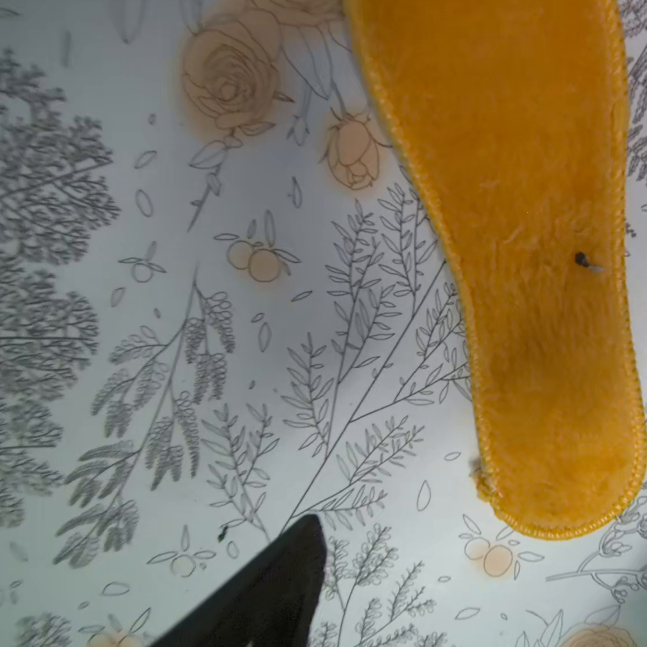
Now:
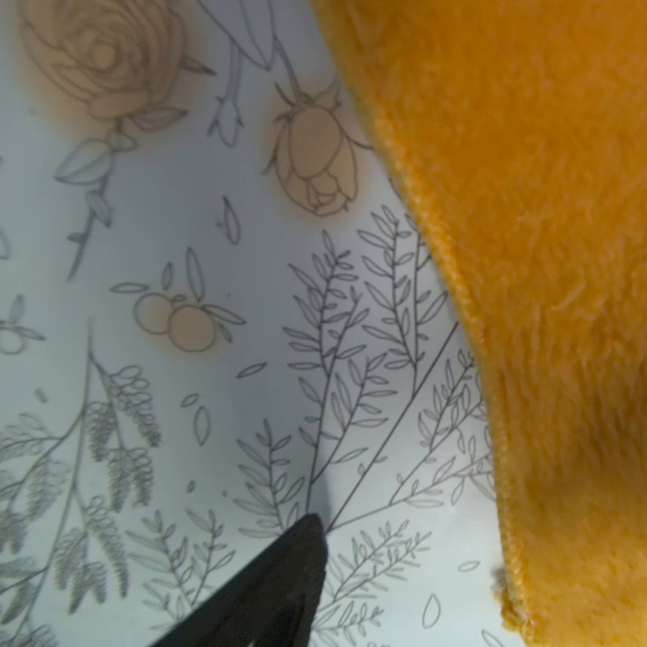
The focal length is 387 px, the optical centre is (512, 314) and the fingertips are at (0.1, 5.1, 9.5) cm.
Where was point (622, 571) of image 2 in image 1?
[564, 449]
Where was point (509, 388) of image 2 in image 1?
[477, 299]
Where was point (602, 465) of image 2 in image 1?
[543, 358]
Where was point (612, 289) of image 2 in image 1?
[542, 231]
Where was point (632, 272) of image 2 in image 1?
[555, 220]
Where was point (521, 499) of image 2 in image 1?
[488, 383]
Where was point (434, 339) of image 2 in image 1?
[427, 274]
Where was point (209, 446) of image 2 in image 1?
[268, 353]
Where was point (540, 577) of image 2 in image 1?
[503, 450]
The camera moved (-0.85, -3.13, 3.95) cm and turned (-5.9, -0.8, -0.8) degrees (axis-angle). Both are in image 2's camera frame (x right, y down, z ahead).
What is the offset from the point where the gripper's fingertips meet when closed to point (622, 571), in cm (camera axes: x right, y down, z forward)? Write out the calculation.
Same point in image 1: (564, 449)
Lens distortion: small
Corrected for the turn = (564, 449) rotated by (5.9, 0.8, 0.8) degrees = (566, 407)
Parallax in y = 407 - 571 = -164 px
Pixels from centre = 407 - 314 = 93 px
Depth = (focal length · move down - pixels from centre · move ahead) / parallax = (387 · (-3.13) - 93 · 3.95) / (-164) = (-1211.31 - 367.35) / (-164) = -1578.66 / (-164) = 9.6 cm
Right of the camera ≈ 2.7 cm
Down from the camera ≈ 6.0 cm
Offset = (right, down, depth) - fingertips = (2.7, 6.0, 9.6) - (0.1, 5.1, 9.5) = (2.6, 0.9, 0.1) cm
Would closing now pinch that exact spot? maybe
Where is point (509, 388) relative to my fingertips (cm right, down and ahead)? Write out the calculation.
Same point in image 1: (477, 299)
Lens distortion: small
Corrected for the turn = (477, 299) rotated by (5.9, 0.8, 0.8) degrees = (483, 258)
Parallax in y = 258 - 388 = -130 px
Pixels from centre = 258 - 314 = -56 px
Depth = (focal length · move down - pixels from centre · move ahead) / parallax = (387 · (-3.13) - (-56) · 3.95) / (-130) = (-1211.31 - (-221.2)) / (-130) = -990.11 / (-130) = 7.6 cm
Right of the camera = (x - centre x) · depth / focal length = (509 - 512) · 7.6 / 387 = -0.1 cm
Down from the camera = (y - centre y) · depth / focal length = (388 - 314) · 7.6 / 387 = 1.5 cm
Offset = (right, down, depth) - fingertips = (-0.1, 1.5, 7.6) - (0.1, 5.1, 9.5) = (-0.2, -3.6, -1.9) cm
Would closing now pinch that exact spot? no
